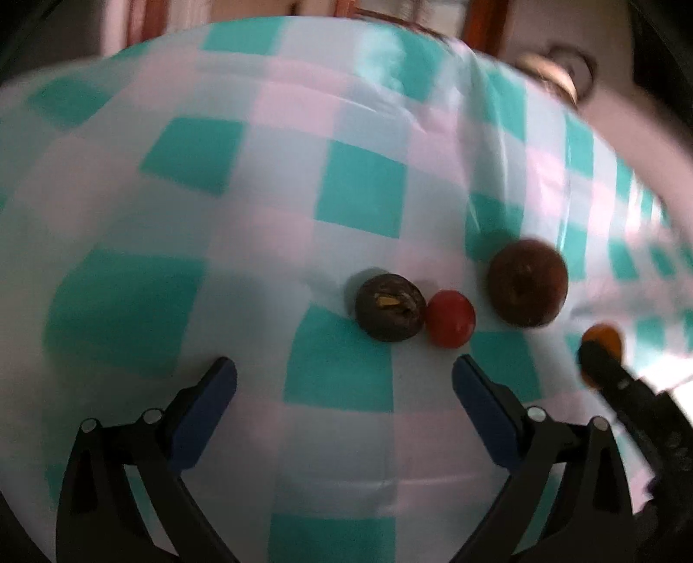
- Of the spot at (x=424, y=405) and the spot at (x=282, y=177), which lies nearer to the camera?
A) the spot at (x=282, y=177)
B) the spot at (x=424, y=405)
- B
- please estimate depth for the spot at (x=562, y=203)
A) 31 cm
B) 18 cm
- B
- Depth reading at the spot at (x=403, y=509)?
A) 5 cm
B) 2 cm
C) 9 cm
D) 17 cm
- C
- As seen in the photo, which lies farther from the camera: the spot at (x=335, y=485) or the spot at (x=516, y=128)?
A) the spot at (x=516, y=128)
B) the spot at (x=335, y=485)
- A
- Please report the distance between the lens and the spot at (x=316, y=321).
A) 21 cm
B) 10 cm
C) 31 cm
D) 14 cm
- D
